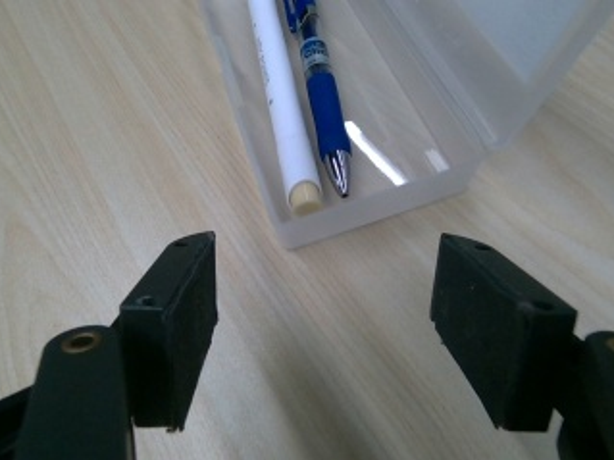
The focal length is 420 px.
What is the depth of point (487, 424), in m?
0.115
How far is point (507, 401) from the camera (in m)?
0.071
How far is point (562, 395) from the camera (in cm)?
6.7
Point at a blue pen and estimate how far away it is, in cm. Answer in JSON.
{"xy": [328, 95], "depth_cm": 15.9}
